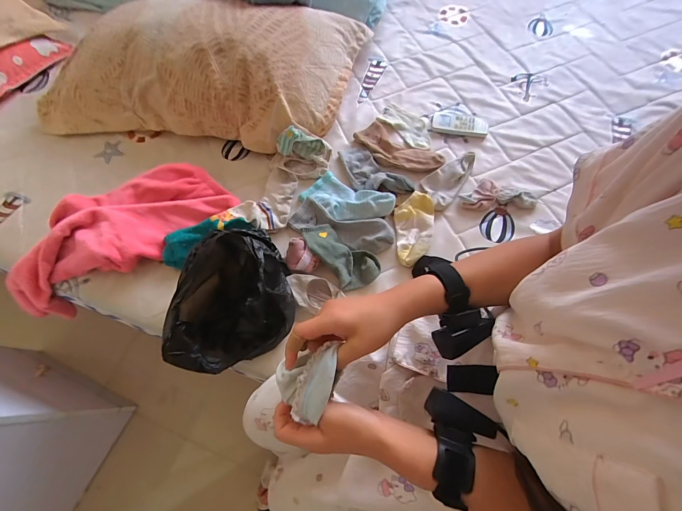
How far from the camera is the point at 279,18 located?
27.87 inches

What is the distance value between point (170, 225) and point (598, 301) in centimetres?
68.8

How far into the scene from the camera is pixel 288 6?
0.738 meters

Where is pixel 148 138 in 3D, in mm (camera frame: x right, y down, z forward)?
(-464, -284, 772)

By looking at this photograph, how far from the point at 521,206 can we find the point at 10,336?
1.538 metres

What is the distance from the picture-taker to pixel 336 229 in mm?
646

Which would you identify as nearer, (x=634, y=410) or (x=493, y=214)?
(x=634, y=410)

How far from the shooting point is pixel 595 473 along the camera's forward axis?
20.2 centimetres

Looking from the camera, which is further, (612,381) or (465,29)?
(465,29)

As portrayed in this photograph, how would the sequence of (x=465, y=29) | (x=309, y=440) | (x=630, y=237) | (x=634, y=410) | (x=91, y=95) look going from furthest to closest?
(x=465, y=29) → (x=91, y=95) → (x=309, y=440) → (x=630, y=237) → (x=634, y=410)

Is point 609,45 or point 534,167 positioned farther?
point 609,45

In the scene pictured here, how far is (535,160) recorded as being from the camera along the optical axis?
729mm

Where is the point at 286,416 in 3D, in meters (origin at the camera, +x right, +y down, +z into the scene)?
(-0.059, 0.174, 0.345)

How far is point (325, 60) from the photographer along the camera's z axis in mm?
727

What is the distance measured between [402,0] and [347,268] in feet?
2.977

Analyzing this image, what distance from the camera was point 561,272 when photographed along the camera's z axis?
0.855 ft

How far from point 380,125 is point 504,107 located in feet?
1.054

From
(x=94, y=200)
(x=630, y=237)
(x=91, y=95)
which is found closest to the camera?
(x=630, y=237)

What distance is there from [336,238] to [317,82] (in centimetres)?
35.9

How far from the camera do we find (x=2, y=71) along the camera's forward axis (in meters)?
0.799

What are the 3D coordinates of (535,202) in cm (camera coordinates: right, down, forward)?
(41.1, -11.3, 67.6)

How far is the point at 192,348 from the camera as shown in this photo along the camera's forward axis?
517 mm

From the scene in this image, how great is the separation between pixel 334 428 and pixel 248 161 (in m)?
0.605
